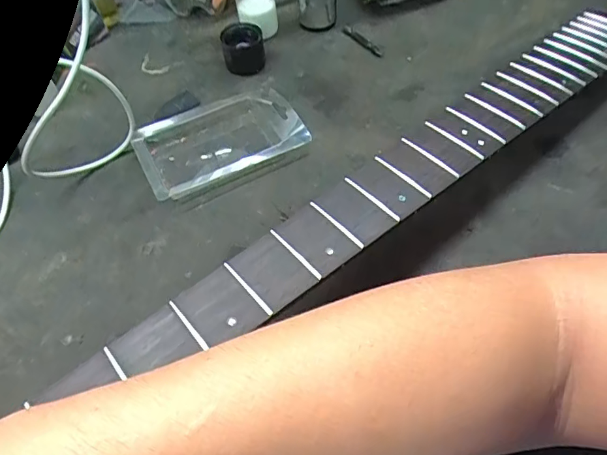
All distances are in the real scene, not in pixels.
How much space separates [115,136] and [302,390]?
0.32m

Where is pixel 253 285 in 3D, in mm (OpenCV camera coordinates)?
(-29, 34, 266)

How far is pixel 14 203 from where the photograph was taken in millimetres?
378

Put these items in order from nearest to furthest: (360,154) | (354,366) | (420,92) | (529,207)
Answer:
(354,366)
(529,207)
(360,154)
(420,92)

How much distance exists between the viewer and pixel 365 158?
387 mm

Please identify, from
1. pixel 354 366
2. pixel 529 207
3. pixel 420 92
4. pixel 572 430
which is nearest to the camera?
pixel 354 366

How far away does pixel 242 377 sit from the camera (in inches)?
7.44

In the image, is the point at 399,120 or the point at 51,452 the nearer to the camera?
the point at 51,452

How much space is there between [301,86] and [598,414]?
1.152ft

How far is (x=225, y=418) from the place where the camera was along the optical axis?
18.0 centimetres

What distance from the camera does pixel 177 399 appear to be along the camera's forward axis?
18.2 centimetres

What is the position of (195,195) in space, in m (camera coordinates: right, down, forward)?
(-0.089, -0.027, 0.377)

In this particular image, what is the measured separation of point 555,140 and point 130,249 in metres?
0.36

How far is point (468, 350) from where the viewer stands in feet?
0.66

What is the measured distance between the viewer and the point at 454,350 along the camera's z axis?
7.90 inches

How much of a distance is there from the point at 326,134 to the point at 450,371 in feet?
0.86

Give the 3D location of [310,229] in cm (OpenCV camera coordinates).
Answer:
(0.4, 0.1, 29.1)

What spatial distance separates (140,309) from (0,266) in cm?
12.0

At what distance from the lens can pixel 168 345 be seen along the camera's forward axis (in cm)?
24.5

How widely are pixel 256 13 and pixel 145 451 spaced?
420mm

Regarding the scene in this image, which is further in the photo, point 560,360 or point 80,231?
point 80,231

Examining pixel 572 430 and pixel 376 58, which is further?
pixel 376 58

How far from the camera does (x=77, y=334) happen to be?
318 mm
